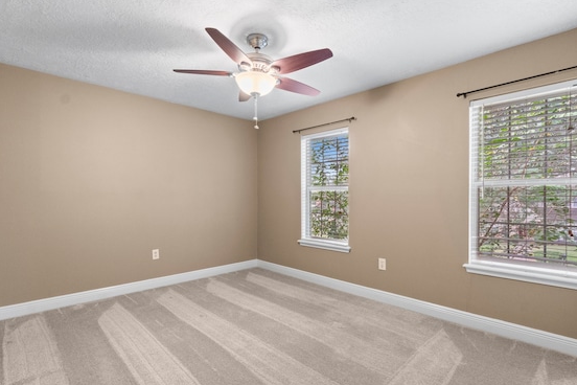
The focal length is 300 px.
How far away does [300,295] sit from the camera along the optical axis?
11.2 feet

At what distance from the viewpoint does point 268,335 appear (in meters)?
2.41

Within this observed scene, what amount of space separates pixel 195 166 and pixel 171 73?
1382 millimetres

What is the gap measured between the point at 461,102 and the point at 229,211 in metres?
3.18

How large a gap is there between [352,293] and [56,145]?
356 centimetres

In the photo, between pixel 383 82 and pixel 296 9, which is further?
pixel 383 82

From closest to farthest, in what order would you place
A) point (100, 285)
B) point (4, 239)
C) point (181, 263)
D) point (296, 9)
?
point (296, 9) → point (4, 239) → point (100, 285) → point (181, 263)

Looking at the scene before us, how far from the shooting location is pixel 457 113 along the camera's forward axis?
108 inches

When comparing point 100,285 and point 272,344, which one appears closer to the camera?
point 272,344

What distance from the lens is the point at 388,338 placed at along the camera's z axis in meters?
2.39

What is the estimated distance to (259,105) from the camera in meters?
3.93

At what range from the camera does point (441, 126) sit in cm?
284

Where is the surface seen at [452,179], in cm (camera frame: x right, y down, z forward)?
(151, -12, 277)

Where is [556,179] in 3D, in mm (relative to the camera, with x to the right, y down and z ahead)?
(2025, -95, 2289)

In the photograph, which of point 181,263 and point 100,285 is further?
point 181,263

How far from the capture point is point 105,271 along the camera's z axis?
3.27 meters

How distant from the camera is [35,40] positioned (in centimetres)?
232

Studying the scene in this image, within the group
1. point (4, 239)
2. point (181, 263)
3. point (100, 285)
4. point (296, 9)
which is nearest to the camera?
point (296, 9)

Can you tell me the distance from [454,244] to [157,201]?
3.34 m

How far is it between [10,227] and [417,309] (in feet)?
13.0

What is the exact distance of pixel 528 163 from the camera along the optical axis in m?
2.43

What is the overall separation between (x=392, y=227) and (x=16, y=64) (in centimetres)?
398

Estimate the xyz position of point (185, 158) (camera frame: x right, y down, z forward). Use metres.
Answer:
(-1.38, -0.45, 3.96)
